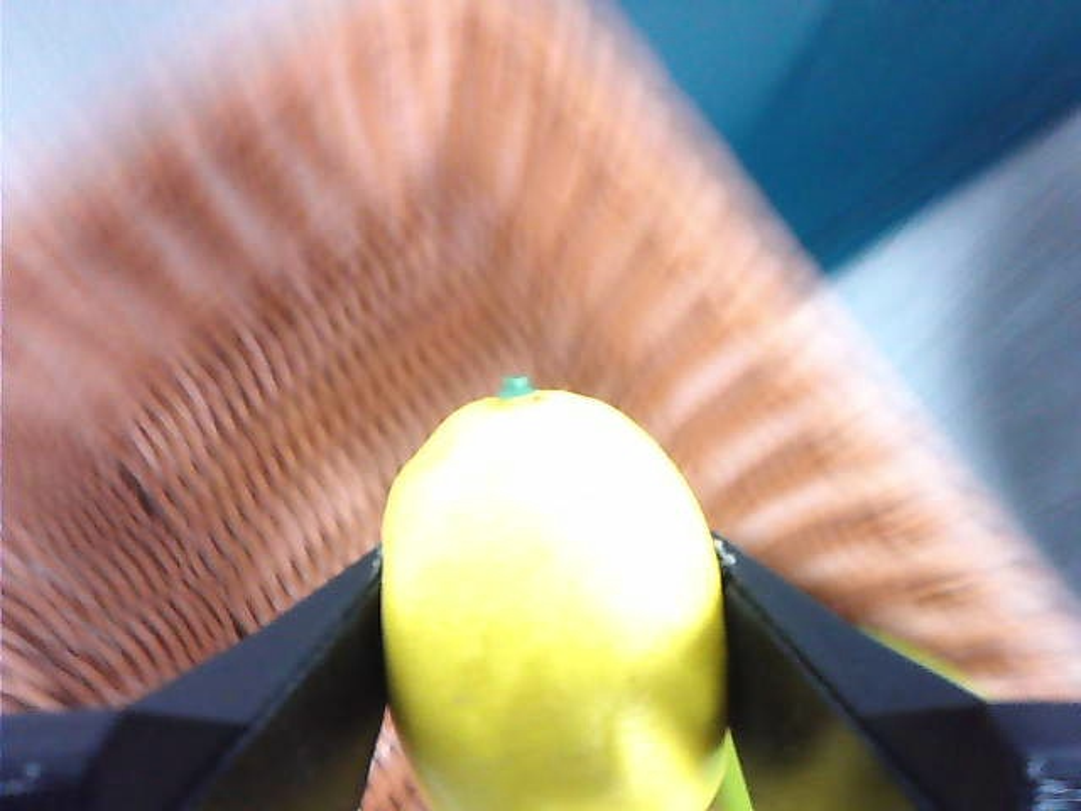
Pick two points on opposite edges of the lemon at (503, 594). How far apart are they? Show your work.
Real span ~ 4.6 cm
Edges: (384, 594), (720, 594)
Span in pixels = 720 - 384 = 336 px
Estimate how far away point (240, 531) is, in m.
0.22
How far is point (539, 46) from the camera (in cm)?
19.1
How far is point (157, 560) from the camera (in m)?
0.21
